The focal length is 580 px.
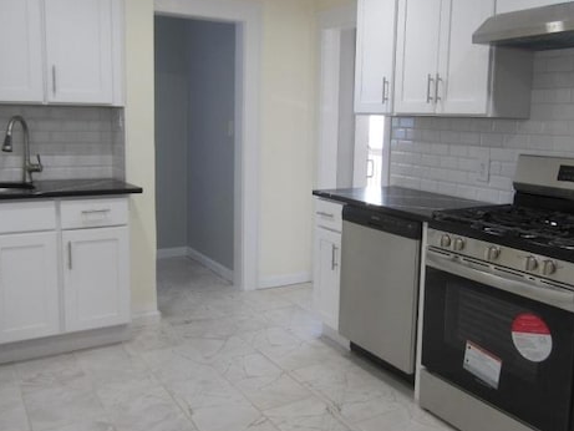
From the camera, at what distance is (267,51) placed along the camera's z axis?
448 centimetres

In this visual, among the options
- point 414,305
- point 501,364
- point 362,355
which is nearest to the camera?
point 501,364

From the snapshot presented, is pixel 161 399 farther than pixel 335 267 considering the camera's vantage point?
No

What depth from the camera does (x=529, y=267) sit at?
7.17 feet

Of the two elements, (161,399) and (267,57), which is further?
(267,57)

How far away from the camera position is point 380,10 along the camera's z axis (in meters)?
3.44

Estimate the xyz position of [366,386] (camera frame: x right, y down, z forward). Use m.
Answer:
(0.42, 0.90, 3.10)

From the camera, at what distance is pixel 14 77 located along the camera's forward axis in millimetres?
3385

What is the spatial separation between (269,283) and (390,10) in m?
2.40

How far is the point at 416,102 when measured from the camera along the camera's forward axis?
3.22 meters

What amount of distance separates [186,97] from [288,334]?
9.03 feet

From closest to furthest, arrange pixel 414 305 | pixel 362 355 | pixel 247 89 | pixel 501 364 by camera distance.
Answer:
pixel 501 364
pixel 414 305
pixel 362 355
pixel 247 89

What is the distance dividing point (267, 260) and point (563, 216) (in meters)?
2.60

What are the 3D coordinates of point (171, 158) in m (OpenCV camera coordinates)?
(-1.11, -0.55, 5.64)

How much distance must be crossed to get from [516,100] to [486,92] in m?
0.18

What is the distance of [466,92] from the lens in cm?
291

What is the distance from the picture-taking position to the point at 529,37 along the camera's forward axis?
2.46 meters

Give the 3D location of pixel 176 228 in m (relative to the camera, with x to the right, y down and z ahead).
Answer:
(-1.08, 0.12, 5.78)

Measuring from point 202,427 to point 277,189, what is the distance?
7.73 feet

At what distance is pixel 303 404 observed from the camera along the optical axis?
2.90 m

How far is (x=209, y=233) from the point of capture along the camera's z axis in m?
5.36

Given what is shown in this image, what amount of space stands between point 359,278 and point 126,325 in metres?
1.51

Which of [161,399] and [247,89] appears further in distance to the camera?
[247,89]
